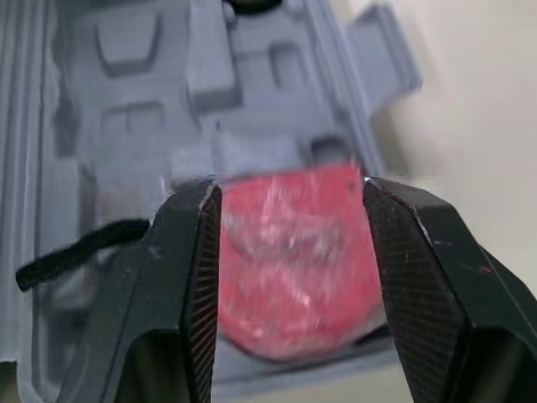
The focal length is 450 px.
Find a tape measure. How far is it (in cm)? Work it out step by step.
Pixel: (292, 259)
Endpoints: (279, 173), (307, 358)
Span in pixels = sqrt((307 - 279)^2 + (358 - 173)^2) = 187 px
True span: about 5.8 cm
Depth = focal length * true span / span in pixels = 450 * 5.8 / 187 = 14.0 cm
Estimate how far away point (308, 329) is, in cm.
13.1
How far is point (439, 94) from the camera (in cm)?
18.9
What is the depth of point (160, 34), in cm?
19.6
